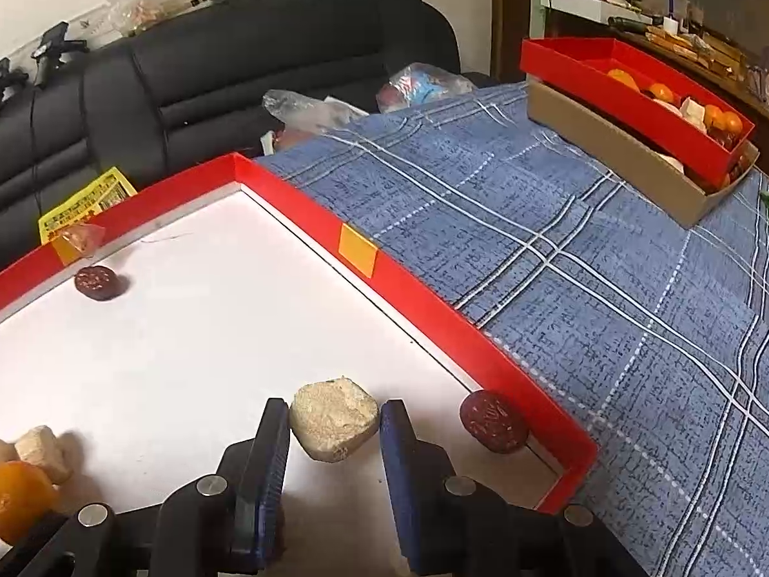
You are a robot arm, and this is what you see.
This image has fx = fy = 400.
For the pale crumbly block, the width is 26 millimeters.
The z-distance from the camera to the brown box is 255 millimeters.
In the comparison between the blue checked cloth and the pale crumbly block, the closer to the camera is the pale crumbly block.
